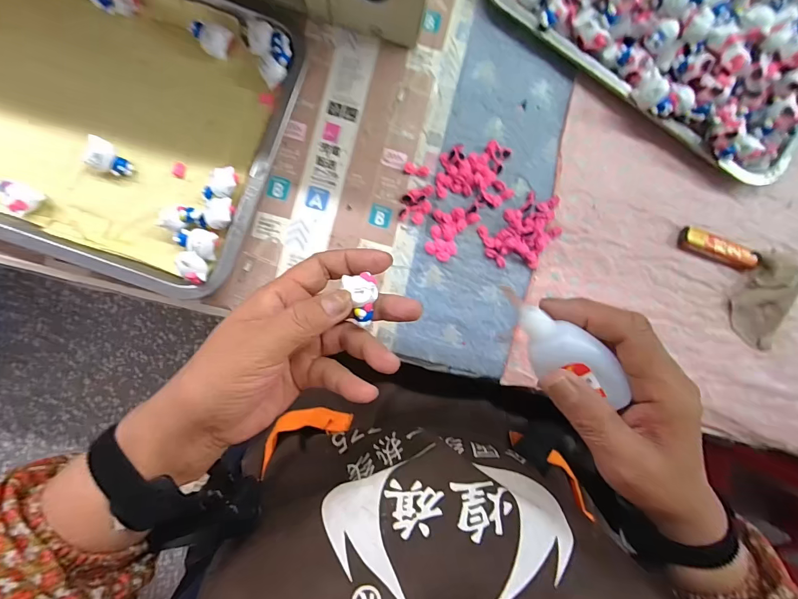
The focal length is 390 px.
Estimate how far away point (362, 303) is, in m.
0.251
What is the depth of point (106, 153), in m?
0.317
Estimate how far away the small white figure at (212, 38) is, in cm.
33.7
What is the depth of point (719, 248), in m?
0.361
